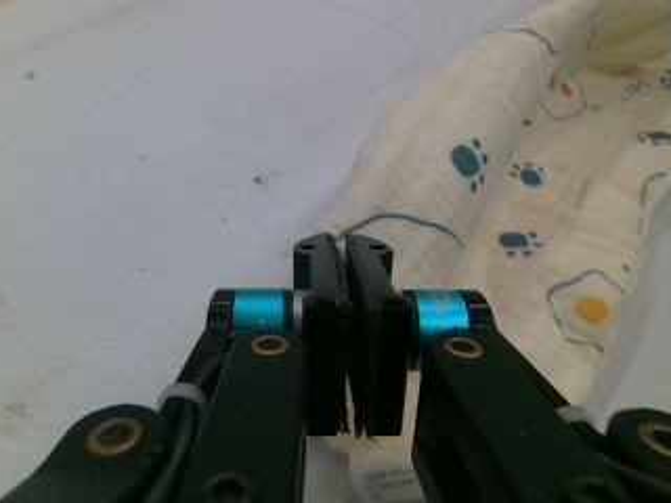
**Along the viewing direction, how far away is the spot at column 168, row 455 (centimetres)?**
I'd say 5 centimetres.

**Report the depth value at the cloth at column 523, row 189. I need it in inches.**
Roughly 8 inches from the viewpoint.

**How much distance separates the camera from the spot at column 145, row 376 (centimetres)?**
I'd say 14 centimetres.

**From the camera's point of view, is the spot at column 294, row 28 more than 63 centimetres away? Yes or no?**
no

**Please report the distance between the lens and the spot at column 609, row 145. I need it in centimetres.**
Roughly 24 centimetres from the viewpoint.

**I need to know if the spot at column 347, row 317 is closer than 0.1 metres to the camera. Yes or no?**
yes

